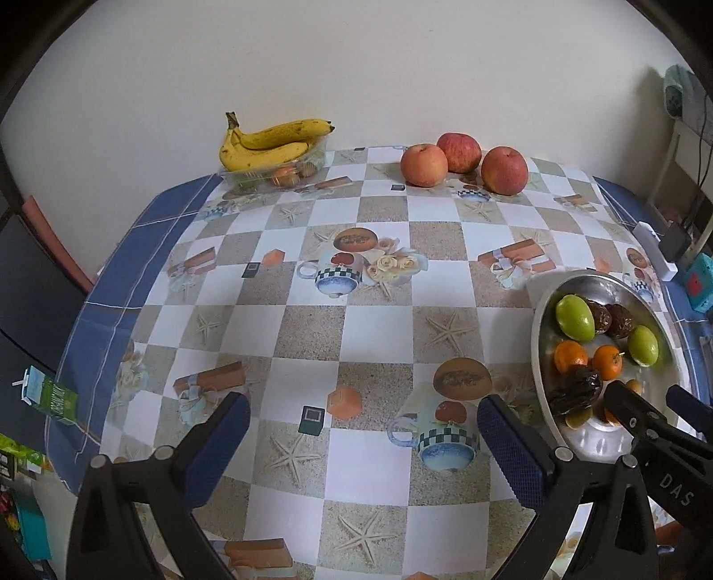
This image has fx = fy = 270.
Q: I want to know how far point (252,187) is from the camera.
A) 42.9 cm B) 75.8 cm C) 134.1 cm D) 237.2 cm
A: A
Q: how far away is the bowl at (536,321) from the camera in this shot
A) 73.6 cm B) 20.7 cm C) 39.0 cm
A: B
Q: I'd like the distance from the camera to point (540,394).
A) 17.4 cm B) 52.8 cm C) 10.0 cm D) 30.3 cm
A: A
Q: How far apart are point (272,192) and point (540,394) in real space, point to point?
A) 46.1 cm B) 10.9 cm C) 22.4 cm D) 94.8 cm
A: A
